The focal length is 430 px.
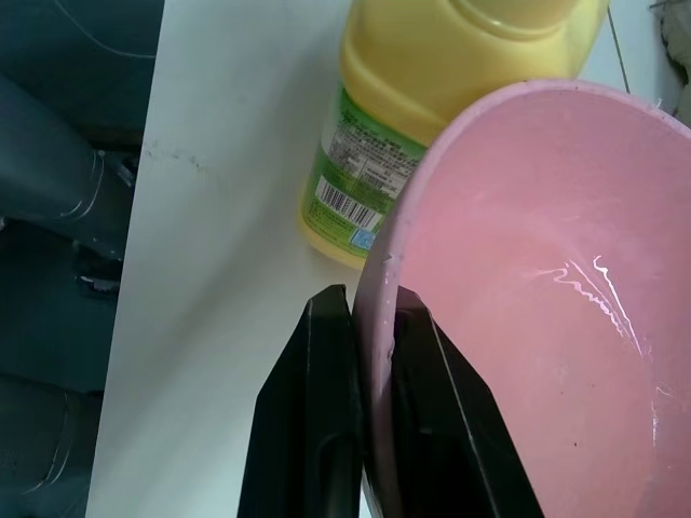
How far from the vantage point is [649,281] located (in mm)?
148

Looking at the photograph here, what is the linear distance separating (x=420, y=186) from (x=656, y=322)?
12.8 centimetres

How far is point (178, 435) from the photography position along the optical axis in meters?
0.21

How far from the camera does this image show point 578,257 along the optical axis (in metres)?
0.15

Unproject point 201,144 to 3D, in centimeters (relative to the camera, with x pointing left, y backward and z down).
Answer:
(8.5, -26.3, -7.0)

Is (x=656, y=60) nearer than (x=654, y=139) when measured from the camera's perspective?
No

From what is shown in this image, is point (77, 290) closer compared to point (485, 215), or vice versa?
point (485, 215)

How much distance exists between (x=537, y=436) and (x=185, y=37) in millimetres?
306

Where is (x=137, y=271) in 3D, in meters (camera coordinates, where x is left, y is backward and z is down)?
(0.110, -0.232, 0.007)

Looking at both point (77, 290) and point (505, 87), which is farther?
point (77, 290)

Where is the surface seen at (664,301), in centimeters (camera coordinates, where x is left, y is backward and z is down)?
(-11.4, -14.9, 1.5)

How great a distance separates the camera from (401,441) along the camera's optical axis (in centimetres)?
6.3

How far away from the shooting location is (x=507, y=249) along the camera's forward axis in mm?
140

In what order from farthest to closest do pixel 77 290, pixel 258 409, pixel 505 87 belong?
1. pixel 77 290
2. pixel 505 87
3. pixel 258 409

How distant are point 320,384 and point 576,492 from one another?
0.12 m

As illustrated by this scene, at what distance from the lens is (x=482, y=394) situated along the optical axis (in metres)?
0.06

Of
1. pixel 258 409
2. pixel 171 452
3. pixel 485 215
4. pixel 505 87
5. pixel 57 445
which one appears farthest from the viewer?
pixel 57 445

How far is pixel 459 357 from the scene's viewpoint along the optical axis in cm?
6.8

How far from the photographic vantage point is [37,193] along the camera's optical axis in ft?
1.17

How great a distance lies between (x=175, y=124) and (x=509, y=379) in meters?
0.23

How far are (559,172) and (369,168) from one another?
0.06 m

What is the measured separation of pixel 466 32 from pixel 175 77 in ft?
0.76

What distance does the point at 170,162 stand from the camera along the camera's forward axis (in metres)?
0.26
